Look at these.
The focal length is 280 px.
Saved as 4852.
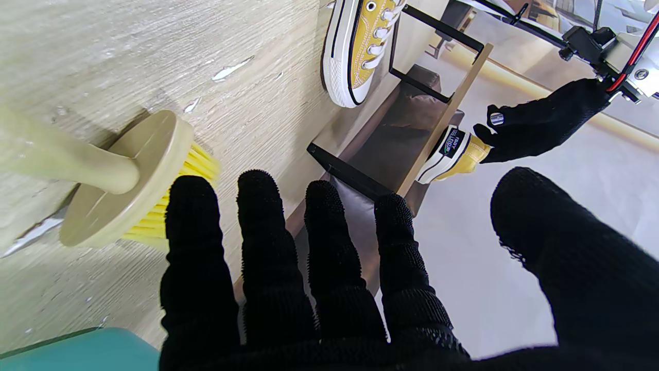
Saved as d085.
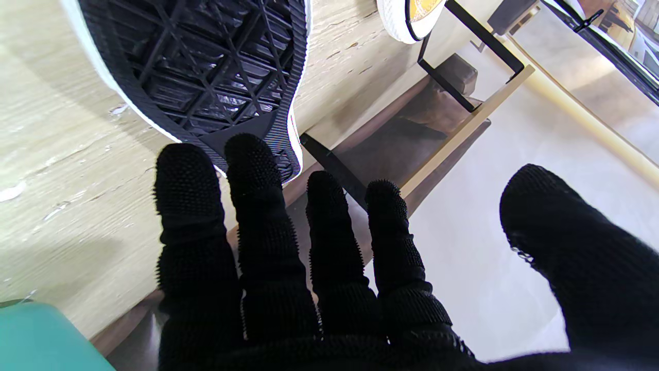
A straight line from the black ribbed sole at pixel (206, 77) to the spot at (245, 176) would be six centimetres long.
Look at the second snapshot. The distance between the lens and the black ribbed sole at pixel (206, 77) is twelve centimetres.
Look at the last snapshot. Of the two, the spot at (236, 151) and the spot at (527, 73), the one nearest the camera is the spot at (236, 151).
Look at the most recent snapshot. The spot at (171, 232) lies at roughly eight centimetres from the camera.
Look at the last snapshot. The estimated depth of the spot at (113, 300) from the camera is thirty-six centimetres.
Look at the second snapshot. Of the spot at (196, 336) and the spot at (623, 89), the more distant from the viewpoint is the spot at (623, 89).
